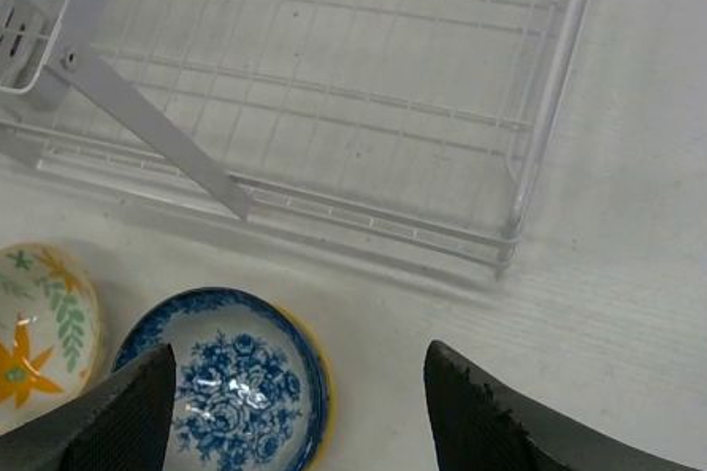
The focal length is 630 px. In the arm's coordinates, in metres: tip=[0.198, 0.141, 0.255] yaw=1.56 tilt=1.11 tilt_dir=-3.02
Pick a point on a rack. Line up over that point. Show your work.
Rack: at (298, 57)
Where the gripper would land: (408, 380)
Gap right in the image ~ -0.068 m
Gap up in the image ~ 0.226 m
Image right, in the arm's axes = (cos(yaw), sin(yaw)) = (cos(1.56), sin(1.56)) = (0.011, 1.000)
Image up, in the arm's axes = (-sin(yaw), cos(yaw)) = (-1.000, 0.011)
Move = gap right * image right + gap up * image up = -0.068 * (0.011, 1.000) + 0.226 * (-1.000, 0.011) = (-0.227, -0.066) m
Target = tip + move = (0.198, 0.141) + (-0.227, -0.066) = (-0.029, 0.075) m
Length of the move = sqrt((-0.227)**2 + (-0.066)**2) = 0.236 m
Already lined up (within 0.02 m)? 0.236 >= 0.02, so no
